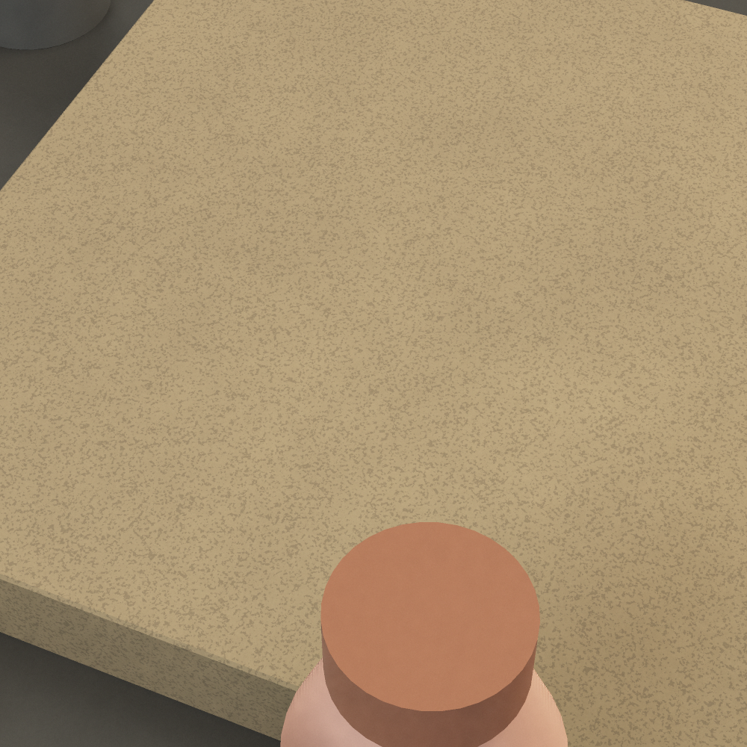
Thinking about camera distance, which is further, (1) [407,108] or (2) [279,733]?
(1) [407,108]

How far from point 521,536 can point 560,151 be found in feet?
0.406

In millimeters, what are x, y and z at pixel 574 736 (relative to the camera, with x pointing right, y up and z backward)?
(40, -72, -328)

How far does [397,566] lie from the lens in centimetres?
23.0

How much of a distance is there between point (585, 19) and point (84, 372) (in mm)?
184

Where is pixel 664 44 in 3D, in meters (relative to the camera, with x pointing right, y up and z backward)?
(0.082, 0.093, -0.464)

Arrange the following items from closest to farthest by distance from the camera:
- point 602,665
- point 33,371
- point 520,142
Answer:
point 602,665 → point 33,371 → point 520,142

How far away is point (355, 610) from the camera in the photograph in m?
0.226

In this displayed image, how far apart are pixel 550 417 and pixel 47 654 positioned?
0.414 ft

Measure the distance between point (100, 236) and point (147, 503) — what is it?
3.32 inches

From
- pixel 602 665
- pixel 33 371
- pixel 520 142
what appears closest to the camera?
pixel 602 665

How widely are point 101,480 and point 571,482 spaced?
0.105 m

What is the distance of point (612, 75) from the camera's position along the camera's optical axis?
45.6cm

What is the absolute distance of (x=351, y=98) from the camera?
45.0cm

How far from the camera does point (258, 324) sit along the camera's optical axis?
39.8cm

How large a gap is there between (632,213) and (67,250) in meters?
0.144

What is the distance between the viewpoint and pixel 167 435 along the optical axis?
0.376 metres

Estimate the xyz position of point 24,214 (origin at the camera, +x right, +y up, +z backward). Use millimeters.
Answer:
(-89, 41, -422)

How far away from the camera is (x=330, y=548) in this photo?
356 millimetres

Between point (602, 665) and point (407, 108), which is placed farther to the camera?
point (407, 108)

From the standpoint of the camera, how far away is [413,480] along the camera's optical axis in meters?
0.368

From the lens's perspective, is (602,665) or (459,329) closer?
(602,665)

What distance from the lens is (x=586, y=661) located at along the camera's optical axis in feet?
1.111
